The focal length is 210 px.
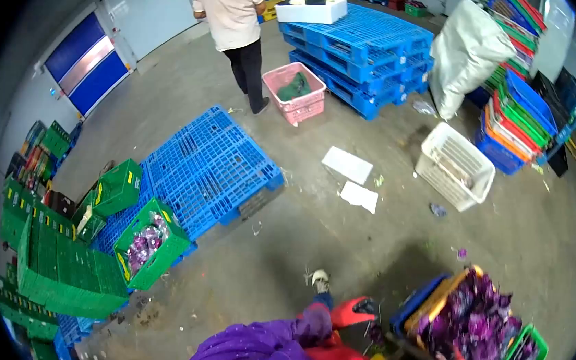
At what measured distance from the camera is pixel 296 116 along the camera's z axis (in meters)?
1.67

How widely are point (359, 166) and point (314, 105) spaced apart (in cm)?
61.9

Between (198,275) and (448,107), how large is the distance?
94.74 inches

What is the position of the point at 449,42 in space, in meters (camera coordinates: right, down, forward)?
(1.324, -1.172, 1.090)

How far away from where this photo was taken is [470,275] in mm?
536

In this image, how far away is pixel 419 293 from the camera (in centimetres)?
88.1

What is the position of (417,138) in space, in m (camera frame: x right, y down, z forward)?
(1.062, -0.347, 1.479)

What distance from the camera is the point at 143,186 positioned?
1.50 meters

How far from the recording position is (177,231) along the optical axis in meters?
1.18

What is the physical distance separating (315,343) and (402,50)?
169.3 cm

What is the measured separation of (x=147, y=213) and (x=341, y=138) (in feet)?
5.12

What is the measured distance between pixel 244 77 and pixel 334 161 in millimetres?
1050

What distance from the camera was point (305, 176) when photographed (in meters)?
1.50

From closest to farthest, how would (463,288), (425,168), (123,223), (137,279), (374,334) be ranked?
(463,288) < (374,334) < (137,279) < (425,168) < (123,223)

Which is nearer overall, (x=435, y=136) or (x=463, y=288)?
(x=463, y=288)

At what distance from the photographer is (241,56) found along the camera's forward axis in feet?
4.88

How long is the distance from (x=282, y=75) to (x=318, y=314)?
1.89 metres

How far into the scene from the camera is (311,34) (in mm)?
1333

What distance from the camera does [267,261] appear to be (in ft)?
4.09

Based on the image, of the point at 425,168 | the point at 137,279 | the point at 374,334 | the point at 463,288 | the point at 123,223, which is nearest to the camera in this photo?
the point at 463,288

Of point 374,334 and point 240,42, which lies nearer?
point 374,334

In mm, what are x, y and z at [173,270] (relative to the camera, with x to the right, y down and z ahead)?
(-837, 643, 1270)
